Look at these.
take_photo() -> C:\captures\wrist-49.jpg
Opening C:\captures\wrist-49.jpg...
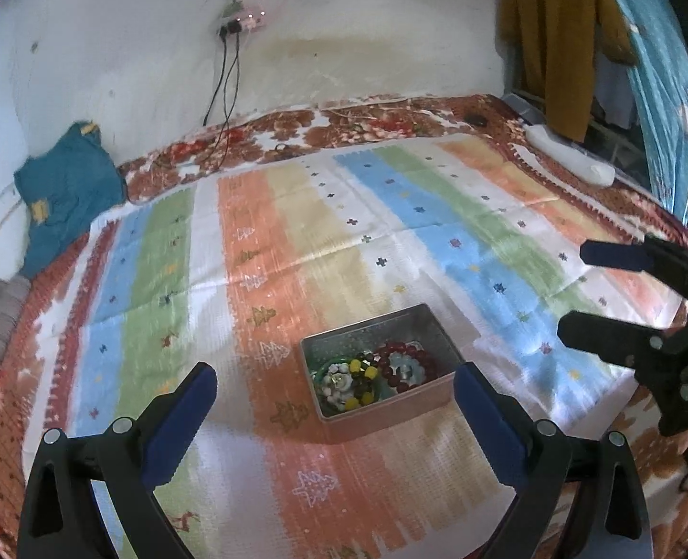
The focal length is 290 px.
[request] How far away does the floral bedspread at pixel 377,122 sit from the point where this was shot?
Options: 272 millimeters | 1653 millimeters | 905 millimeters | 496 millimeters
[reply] 905 millimeters
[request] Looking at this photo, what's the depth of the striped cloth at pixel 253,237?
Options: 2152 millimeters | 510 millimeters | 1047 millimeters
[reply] 510 millimeters
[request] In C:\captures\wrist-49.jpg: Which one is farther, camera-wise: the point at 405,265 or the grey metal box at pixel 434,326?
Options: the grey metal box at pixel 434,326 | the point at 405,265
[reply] the point at 405,265
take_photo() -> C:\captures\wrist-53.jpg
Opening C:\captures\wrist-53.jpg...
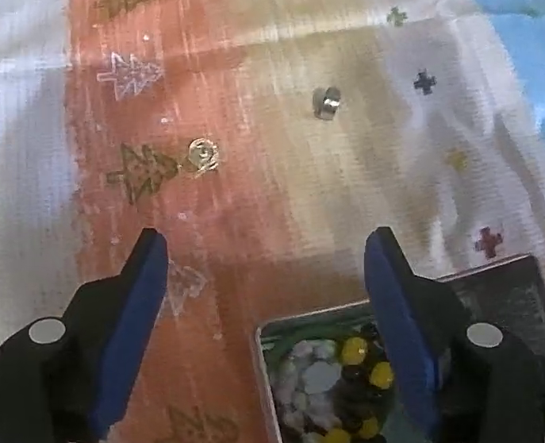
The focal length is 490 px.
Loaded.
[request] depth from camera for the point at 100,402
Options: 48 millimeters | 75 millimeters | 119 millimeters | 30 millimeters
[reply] 75 millimeters
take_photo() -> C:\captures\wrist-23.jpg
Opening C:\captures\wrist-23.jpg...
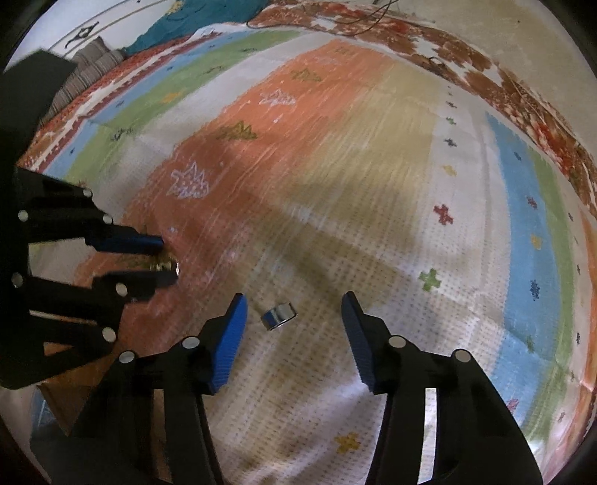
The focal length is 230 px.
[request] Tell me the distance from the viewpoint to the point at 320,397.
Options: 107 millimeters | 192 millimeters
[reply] 107 millimeters
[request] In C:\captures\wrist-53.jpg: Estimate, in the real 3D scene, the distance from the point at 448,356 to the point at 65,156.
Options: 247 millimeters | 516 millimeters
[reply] 247 millimeters
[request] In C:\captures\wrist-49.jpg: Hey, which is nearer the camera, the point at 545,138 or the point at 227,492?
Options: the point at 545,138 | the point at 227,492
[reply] the point at 227,492
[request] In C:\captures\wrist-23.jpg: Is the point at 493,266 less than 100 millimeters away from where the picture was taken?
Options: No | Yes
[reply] No
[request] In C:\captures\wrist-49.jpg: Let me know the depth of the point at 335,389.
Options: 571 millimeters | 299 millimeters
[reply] 299 millimeters
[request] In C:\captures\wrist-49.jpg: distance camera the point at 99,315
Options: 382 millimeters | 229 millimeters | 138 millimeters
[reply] 382 millimeters
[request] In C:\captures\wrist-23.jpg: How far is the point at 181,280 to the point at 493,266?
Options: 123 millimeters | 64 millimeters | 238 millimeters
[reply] 238 millimeters
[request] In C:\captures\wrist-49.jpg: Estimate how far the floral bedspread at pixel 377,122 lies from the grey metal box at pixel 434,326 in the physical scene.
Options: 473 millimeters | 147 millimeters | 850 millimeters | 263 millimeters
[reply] 850 millimeters
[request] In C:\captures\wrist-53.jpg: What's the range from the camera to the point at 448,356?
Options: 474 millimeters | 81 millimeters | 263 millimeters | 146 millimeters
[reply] 81 millimeters
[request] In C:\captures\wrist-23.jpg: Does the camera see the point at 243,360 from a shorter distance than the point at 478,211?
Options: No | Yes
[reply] Yes
